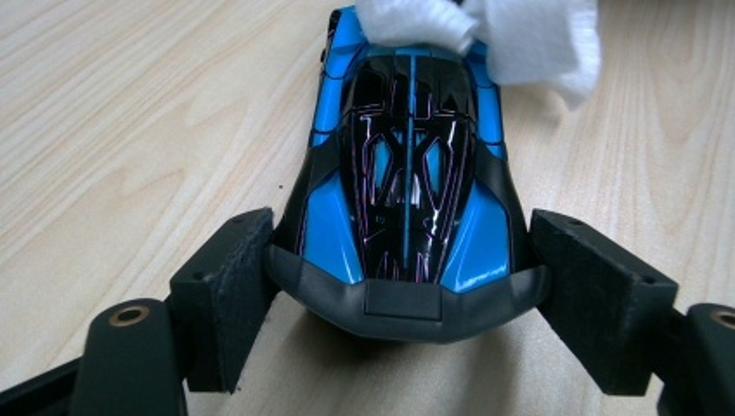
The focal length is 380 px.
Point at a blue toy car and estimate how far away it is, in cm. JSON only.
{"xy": [399, 253], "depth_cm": 8.1}
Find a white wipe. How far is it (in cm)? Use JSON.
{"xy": [539, 37], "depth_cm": 11.2}
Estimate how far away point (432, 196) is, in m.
0.09
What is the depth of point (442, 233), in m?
0.08
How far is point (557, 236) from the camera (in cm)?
8.0
